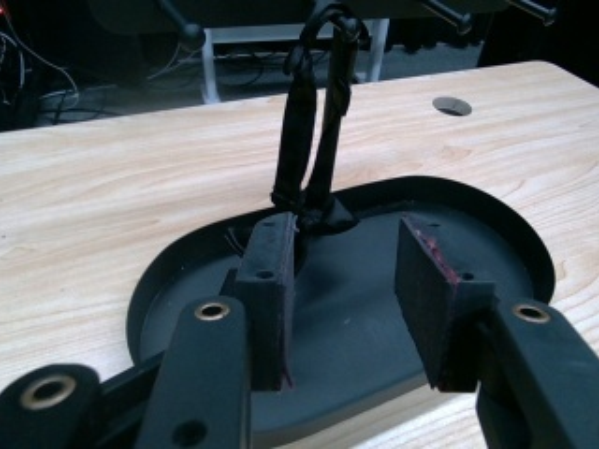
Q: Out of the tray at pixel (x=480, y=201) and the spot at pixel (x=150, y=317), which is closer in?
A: The spot at pixel (x=150, y=317).
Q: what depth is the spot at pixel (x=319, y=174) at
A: ~26.8 centimeters.
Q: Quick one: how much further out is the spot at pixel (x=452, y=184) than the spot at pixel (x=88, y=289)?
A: ~5.8 centimeters.
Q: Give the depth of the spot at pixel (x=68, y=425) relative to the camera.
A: ~4.9 centimeters.
